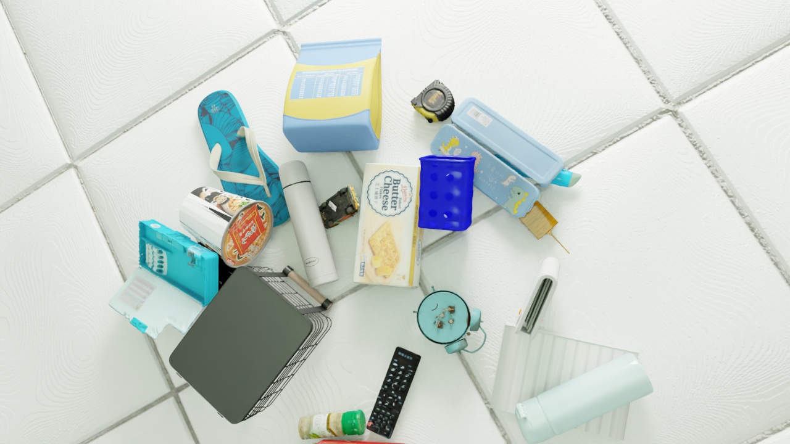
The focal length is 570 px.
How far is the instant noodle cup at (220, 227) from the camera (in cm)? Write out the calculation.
Edge pixels: (191, 192), (263, 249)
Actual span across the view ≈ 15.9 cm
Apparent span = sqrt((263 - 191)^2 + (249 - 192)^2) = 92 px
Depth = focal length * actual span / apparent span = 570 * 15.9 / 92 = 98.5 cm
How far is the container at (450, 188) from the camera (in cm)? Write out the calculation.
Edge pixels: (448, 155), (448, 230)
Actual span across the view ≈ 12.3 cm
Apparent span = 230 - 155 = 75 px
Depth = focal length * actual span / apparent span = 570 * 12.3 / 75 = 93.5 cm
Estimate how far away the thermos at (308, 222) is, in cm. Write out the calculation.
Edge pixels: (289, 161), (325, 283)
Actual span across the view ≈ 22.5 cm
Apparent span = sqrt((325 - 289)^2 + (283 - 161)^2) = 127 px
Depth = focal length * actual span / apparent span = 570 * 22.5 / 127 = 101.0 cm
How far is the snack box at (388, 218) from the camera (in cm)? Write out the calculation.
Edge pixels: (397, 165), (387, 286)
Actual span across the view ≈ 20.8 cm
Apparent span = sqrt((397 - 387)^2 + (286 - 165)^2) = 121 px
Depth = focal length * actual span / apparent span = 570 * 20.8 / 121 = 98.0 cm
